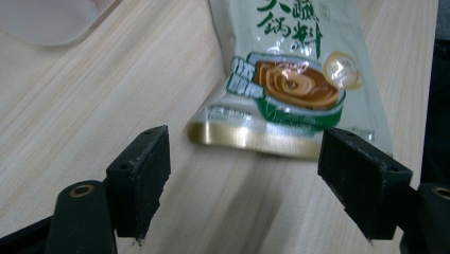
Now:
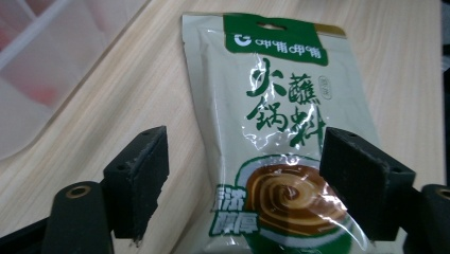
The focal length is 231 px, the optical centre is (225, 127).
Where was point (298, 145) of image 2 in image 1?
[299, 48]
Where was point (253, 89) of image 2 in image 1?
[262, 6]
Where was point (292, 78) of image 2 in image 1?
[296, 1]
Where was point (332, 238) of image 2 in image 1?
[324, 114]
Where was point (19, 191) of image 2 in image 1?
[73, 72]
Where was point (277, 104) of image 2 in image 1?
[282, 18]
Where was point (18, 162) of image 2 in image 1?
[71, 53]
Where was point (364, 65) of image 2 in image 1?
[362, 2]
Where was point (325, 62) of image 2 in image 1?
out of view
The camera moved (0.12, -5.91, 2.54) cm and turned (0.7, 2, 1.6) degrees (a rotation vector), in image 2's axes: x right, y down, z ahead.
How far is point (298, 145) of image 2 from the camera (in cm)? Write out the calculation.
In image 1: (299, 48)
Lens distortion: small
Corrected for the turn = (299, 48) rotated by (-0.7, -2, -1.6) degrees = (288, 50)
Disparity in y = 50 - 145 = -95 px
Pixels from centre = 50 - 127 = -77 px
Depth = (focal length * move down - pixels from centre * move ahead) / disparity = (231 * (-5.91) - (-77) * 2.54) / (-95) = (-1365.21 - (-195.58)) / (-95) = -1169.63 / (-95) = 12.3 cm
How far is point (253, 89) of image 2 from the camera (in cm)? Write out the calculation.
In image 1: (262, 6)
Lens distortion: small
Corrected for the turn = (262, 6) rotated by (-0.7, -2, -1.6) degrees = (250, 9)
Disparity in y = 9 - 89 = -80 px
Pixels from centre = 9 - 127 = -118 px
Depth = (focal length * move down - pixels from centre * move ahead) / disparity = (231 * (-5.91) - (-118) * 2.54) / (-80) = (-1365.21 - (-299.72)) / (-80) = -1065.49 / (-80) = 13.3 cm
